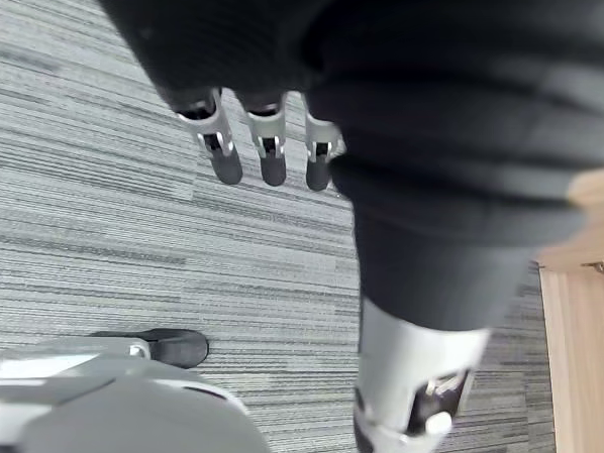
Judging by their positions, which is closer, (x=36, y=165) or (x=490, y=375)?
(x=36, y=165)

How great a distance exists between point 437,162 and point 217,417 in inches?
6.75

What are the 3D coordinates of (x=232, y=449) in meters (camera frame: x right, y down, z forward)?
(-0.032, 0.104, 0.139)

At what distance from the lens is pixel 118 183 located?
570mm

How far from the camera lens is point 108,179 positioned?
0.565 m

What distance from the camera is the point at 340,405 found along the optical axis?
62.6cm

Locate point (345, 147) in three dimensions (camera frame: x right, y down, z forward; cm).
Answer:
(0.9, -1.7, 6.5)

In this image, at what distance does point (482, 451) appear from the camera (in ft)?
2.392

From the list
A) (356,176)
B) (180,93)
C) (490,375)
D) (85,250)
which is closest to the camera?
(356,176)

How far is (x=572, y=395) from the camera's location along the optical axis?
0.810 m

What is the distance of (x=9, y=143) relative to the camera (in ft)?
1.725

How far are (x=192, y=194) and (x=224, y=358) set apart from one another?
1.048 ft

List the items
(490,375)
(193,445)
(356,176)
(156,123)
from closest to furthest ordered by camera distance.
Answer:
(356,176)
(193,445)
(156,123)
(490,375)

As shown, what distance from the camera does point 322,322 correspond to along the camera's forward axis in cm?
64.8

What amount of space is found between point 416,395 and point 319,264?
603 mm

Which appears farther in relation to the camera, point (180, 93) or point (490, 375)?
point (490, 375)

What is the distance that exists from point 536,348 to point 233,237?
94.2 centimetres

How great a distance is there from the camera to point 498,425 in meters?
0.764

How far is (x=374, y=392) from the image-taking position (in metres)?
0.076

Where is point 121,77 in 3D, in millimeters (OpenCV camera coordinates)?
(-340, -282, 612)

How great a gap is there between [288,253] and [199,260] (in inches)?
6.96

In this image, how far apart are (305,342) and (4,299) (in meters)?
0.500

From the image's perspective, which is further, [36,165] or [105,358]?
[36,165]
